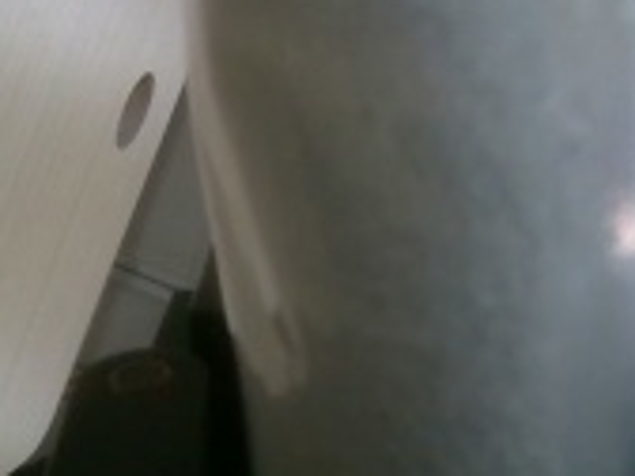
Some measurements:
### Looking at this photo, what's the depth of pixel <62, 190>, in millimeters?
Around 452 mm.

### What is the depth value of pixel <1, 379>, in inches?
Around 19.2 in.

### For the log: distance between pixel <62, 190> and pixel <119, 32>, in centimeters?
Around 9.2 cm.

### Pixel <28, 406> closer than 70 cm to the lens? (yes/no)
Yes.

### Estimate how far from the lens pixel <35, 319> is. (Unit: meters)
Around 0.504 m.

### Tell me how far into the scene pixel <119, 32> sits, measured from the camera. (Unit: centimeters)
Around 43.5 cm.

